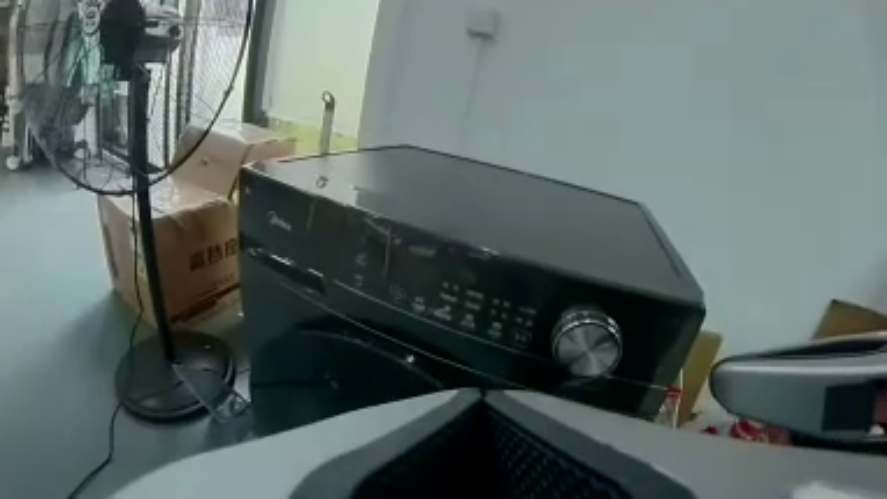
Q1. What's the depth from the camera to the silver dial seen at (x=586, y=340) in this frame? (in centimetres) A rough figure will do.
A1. 31

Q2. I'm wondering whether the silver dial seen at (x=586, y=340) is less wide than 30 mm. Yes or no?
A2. no

